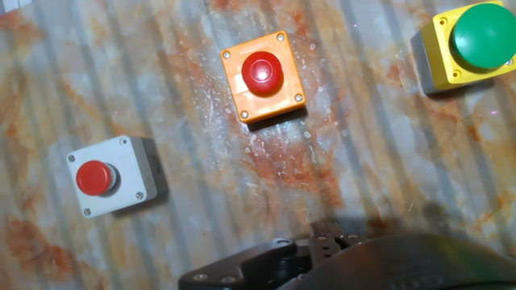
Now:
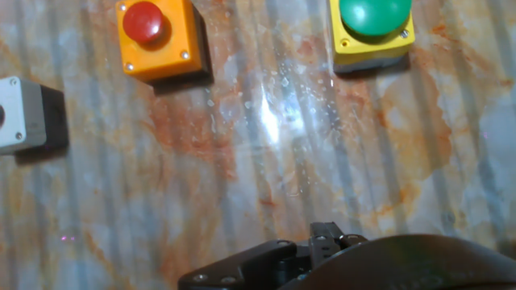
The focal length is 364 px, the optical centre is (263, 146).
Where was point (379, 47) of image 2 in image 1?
[487, 76]
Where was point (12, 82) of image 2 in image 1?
[121, 141]
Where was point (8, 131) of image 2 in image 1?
[126, 192]
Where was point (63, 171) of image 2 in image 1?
[166, 218]
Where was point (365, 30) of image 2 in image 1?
[481, 63]
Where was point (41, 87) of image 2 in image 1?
[141, 139]
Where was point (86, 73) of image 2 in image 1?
[175, 118]
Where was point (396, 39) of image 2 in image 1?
[502, 66]
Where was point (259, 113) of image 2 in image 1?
[357, 140]
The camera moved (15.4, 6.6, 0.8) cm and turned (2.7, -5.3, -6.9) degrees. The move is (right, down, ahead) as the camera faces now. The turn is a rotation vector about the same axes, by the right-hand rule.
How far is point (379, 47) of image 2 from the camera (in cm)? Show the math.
Match in image 1: (487, 76)
Lens distortion: small
Corrected for the turn = (487, 76) rotated by (-2.7, 5.3, 6.9) degrees = (541, 121)
Disparity in x = 541 − 379 = 162 px
Pixels from centre = 541 − 263 = 278 px
Depth = (focal length × move right − pixels from centre × move ahead) / disparity = (364 × 15.4 − 278 × 0.8) / 162 = (5605.6 − 222.4) / 162 = 5383.2 / 162 = 33.2 cm
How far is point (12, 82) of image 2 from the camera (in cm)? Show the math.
Match in image 1: (121, 141)
Lens distortion: small
Corrected for the turn = (121, 141) rotated by (-2.7, 5.3, 6.9) degrees = (159, 144)
Disparity in x = 159 − 12 = 147 px
Pixels from centre = 159 − 263 = -104 px
Depth = (focal length × move right − pixels from centre × move ahead) / disparity = (364 × 15.4 − (-104) × 0.8) / 147 = (5605.6 − (-83.2)) / 147 = 5688.8 / 147 = 38.7 cm
